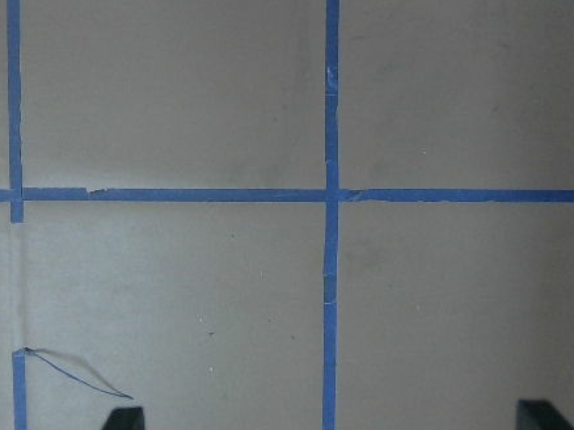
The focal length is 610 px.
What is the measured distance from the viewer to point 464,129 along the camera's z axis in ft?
1.532

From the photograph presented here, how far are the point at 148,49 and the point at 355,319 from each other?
0.263 metres

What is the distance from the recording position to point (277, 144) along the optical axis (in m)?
0.468

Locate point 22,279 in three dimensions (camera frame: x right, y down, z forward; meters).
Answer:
(-0.208, 0.051, 0.479)

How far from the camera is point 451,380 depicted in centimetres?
48.7

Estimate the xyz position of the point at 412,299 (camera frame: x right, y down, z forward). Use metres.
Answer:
(0.098, 0.066, 0.481)

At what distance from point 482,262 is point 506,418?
127mm

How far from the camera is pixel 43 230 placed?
47.5 centimetres

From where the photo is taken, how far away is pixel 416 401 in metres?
0.489

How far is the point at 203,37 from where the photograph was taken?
1.507 feet

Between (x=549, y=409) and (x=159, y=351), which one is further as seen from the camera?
(x=159, y=351)

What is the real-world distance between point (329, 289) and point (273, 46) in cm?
19.2

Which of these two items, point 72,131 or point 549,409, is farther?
point 72,131

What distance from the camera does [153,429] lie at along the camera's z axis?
0.492 metres

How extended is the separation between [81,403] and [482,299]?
12.92 inches

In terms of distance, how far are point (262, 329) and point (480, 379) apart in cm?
17.7

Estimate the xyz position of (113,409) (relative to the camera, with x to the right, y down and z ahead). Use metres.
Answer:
(-0.139, 0.155, 0.490)

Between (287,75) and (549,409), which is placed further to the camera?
(287,75)

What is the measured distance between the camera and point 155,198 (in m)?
0.472

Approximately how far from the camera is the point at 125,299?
1.577 feet

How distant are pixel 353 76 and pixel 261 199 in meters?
0.118
